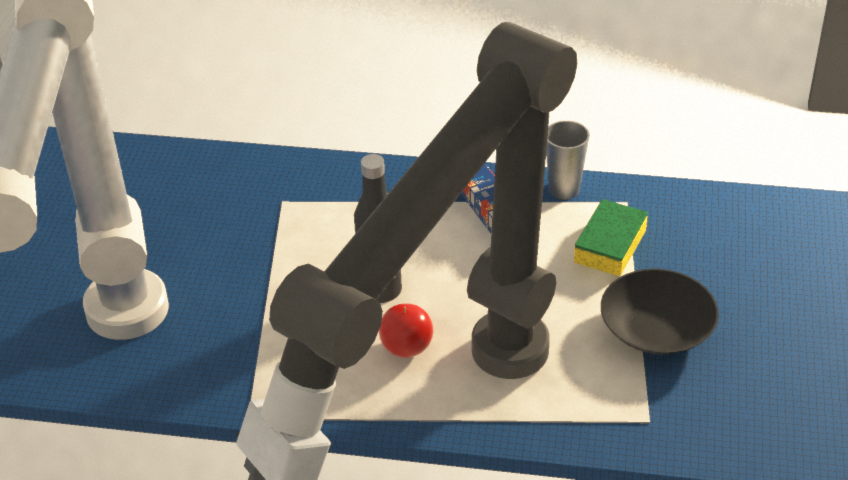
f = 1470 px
**what is distance of the spot at x=552, y=33 to the camera**
3.55 m

**Which is closer to where the photo was taken from, the sponge at pixel x=610, y=237 or the spot at x=666, y=13?**
the sponge at pixel x=610, y=237

**More than 1.2 m between the camera and the cup at pixel x=566, y=157?**
yes

